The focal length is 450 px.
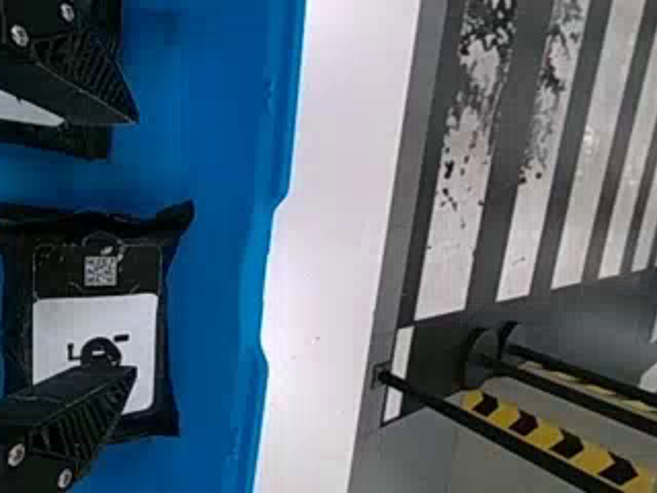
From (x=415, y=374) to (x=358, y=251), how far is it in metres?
1.741

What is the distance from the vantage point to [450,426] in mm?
2299

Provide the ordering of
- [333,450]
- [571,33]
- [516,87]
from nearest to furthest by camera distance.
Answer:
[333,450] < [516,87] < [571,33]

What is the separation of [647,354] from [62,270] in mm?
6695

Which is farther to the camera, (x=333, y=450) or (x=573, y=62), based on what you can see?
(x=573, y=62)

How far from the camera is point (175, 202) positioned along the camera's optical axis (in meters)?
0.249

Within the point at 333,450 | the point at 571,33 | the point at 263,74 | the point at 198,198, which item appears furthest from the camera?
the point at 571,33

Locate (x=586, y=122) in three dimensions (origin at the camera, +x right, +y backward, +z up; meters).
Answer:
(1.515, -2.724, 0.736)

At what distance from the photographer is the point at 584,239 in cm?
315.7

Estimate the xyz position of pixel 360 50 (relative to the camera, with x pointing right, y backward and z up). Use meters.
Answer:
(0.023, -0.333, 0.147)

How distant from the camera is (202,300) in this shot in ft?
0.787

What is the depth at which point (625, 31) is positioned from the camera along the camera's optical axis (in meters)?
2.860

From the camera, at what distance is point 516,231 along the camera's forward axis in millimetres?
2389

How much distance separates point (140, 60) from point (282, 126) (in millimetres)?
90

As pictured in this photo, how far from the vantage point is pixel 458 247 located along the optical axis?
2.014m

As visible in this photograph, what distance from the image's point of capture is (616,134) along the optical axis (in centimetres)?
315.0

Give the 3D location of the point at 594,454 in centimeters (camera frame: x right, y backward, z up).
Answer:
(112.7, -196.8, -89.0)

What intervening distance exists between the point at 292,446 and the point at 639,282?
517.4cm

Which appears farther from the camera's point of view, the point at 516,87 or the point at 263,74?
the point at 516,87

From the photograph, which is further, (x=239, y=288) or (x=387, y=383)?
(x=387, y=383)

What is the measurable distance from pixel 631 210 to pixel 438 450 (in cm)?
281.5

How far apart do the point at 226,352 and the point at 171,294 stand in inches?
2.15

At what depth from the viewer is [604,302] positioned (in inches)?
150.74
